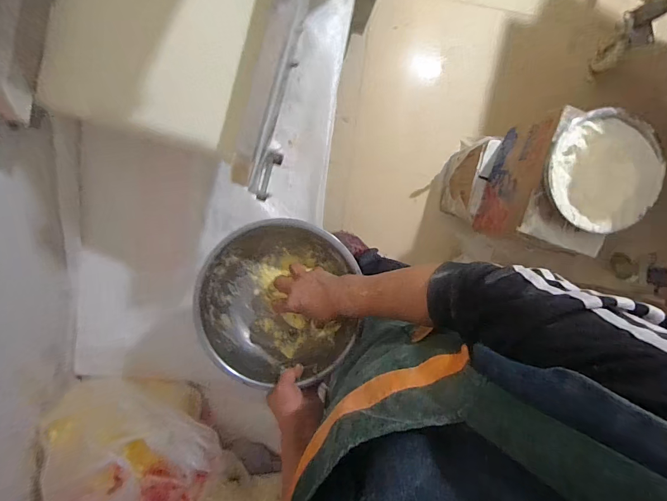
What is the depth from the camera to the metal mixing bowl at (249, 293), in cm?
58.4
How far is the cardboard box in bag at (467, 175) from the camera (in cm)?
114.1
